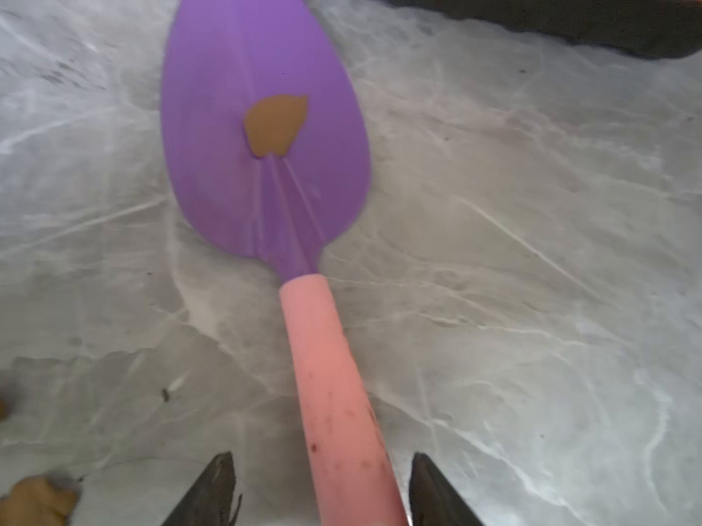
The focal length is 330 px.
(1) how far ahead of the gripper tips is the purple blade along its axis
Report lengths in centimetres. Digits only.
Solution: 7.7
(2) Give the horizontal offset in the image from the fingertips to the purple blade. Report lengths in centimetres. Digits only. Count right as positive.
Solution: -3.8
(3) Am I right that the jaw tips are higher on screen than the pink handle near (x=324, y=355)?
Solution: no
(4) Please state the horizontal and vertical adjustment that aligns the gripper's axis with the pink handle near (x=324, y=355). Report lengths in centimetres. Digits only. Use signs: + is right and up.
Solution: [+0.1, +2.8]
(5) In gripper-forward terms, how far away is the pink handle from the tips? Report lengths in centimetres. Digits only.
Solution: 1.6
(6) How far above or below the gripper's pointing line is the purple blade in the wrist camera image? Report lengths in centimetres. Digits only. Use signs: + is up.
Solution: +9.2
